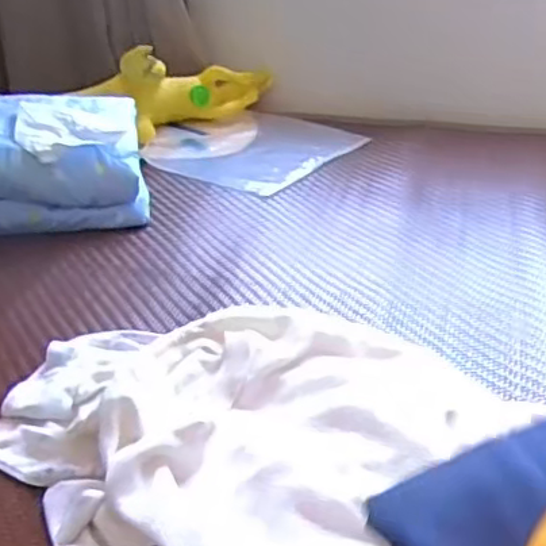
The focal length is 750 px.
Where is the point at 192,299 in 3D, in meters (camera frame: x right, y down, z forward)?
(-0.091, 0.031, 0.854)

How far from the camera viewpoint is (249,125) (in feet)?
4.410

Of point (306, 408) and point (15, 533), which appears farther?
point (306, 408)

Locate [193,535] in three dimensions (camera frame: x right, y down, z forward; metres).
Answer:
(-0.052, 0.174, 0.484)

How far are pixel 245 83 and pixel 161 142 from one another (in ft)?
0.707

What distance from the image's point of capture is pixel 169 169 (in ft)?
3.821

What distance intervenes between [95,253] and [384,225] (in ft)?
1.237

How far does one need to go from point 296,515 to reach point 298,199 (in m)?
0.635

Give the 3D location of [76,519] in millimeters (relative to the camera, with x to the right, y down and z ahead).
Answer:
(-139, 174, 521)

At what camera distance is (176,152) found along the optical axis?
1226mm

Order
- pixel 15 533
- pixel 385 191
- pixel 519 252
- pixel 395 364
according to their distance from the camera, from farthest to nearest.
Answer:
1. pixel 385 191
2. pixel 519 252
3. pixel 395 364
4. pixel 15 533

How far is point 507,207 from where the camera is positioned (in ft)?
3.414

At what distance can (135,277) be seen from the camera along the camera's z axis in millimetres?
897

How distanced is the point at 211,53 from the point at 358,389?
966 millimetres

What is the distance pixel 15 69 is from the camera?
1.494 metres

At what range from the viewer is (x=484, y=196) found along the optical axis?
3.533ft

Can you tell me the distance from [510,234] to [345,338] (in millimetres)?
413

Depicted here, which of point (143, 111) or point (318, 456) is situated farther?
point (143, 111)

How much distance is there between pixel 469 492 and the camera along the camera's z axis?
0.886ft

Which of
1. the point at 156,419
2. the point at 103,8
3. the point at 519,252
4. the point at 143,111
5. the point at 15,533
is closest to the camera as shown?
the point at 15,533

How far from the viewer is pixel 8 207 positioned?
95.0cm

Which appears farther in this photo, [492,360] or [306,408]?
[492,360]

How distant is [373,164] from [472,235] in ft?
0.860
